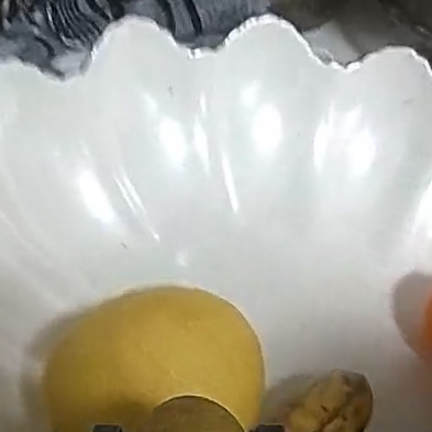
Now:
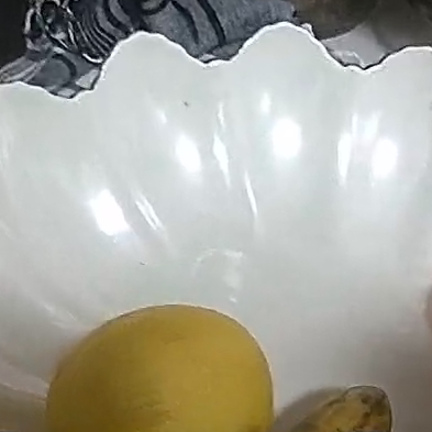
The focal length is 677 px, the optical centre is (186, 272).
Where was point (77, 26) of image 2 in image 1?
[55, 8]
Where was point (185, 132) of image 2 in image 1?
[169, 118]
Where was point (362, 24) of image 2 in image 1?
[331, 22]
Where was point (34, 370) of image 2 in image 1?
[28, 349]
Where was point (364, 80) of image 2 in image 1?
[344, 78]
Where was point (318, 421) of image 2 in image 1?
[304, 400]
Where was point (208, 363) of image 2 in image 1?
[209, 342]
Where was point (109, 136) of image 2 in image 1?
[98, 119]
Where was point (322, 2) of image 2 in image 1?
out of view
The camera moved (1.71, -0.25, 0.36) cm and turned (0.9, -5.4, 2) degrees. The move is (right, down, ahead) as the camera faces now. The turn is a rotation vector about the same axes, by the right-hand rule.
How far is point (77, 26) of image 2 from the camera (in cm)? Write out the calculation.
Same point in image 1: (55, 8)
Lens distortion: too large to triangulate
Depth ≈ 35.6 cm
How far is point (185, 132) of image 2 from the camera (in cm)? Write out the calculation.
Same point in image 1: (169, 118)
Lens distortion: small
Corrected for the turn = (169, 118) rotated by (-0.9, 5.4, -2) degrees = (228, 128)
Parallax in x = 228 - 185 = 43 px
Pixels from centre = 228 - 186 = 42 px
Depth = (focal length · move right - pixels from centre · move ahead) / parallax = (677 · 1.71 - 42 · 0.36) / 43 = (1157.67 - 15.12) / 43 = 1142.55 / 43 = 26.6 cm
